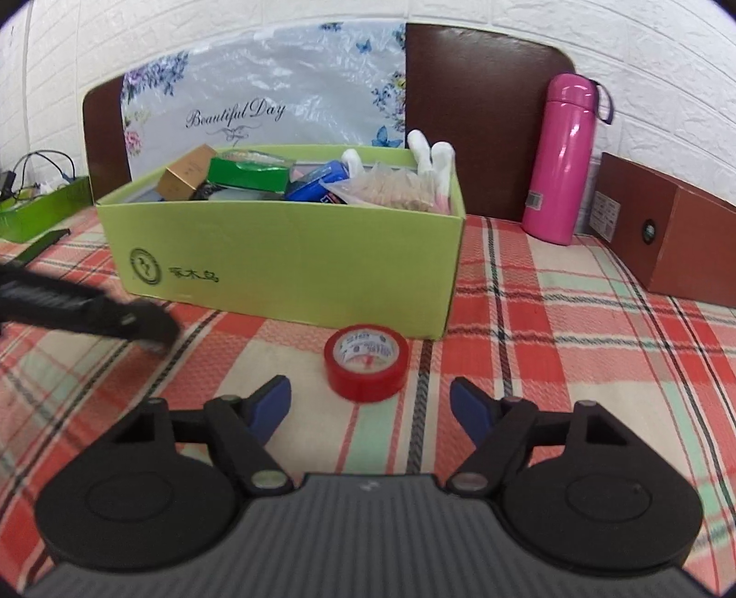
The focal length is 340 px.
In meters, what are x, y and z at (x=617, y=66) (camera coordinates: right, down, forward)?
(0.328, -0.305, 0.280)

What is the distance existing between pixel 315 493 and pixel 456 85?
1.380ft

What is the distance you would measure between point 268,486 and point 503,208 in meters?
0.428

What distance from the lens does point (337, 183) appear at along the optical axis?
0.220 metres

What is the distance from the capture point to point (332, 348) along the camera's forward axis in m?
0.185

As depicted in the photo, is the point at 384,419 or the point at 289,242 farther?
the point at 289,242

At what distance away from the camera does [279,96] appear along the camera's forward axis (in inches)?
15.08

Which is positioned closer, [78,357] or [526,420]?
[526,420]

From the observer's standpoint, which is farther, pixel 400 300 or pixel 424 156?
pixel 424 156

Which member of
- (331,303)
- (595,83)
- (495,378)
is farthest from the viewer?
(595,83)

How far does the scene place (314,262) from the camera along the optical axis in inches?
7.81

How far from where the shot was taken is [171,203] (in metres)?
0.190

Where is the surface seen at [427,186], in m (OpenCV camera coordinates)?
(0.039, -0.074, 0.219)

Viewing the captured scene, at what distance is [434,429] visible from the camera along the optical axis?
16.2cm

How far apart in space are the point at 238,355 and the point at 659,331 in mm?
328

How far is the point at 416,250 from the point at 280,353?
103 mm

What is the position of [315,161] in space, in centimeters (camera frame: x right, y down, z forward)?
(-5.2, -13.3, 31.4)

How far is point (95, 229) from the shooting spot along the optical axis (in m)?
0.399

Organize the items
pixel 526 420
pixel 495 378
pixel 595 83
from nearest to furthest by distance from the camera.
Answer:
pixel 526 420
pixel 495 378
pixel 595 83

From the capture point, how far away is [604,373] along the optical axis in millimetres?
184

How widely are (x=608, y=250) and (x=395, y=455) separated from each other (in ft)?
1.138

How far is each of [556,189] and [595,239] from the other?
10.2 cm

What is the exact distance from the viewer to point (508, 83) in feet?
1.061
